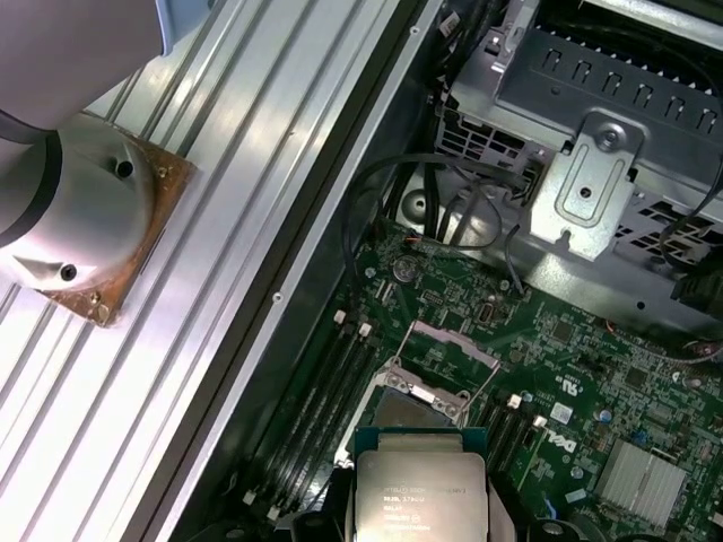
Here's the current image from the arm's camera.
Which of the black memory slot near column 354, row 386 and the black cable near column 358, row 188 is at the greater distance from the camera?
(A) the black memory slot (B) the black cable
A
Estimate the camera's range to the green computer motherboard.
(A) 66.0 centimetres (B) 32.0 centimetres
B
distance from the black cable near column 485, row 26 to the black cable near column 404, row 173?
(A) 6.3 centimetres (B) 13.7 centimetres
B
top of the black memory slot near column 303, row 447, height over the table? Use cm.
2.3 centimetres
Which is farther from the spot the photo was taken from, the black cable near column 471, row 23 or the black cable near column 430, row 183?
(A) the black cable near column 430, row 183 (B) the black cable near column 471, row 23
A
